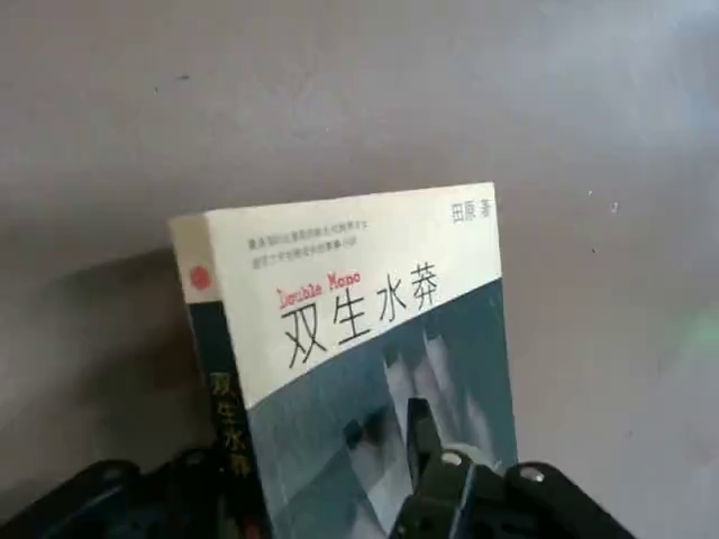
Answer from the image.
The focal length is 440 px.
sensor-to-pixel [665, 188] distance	41 cm
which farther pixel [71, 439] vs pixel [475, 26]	pixel [475, 26]
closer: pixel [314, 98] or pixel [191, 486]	pixel [191, 486]
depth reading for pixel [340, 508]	12 cm
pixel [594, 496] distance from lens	33 cm
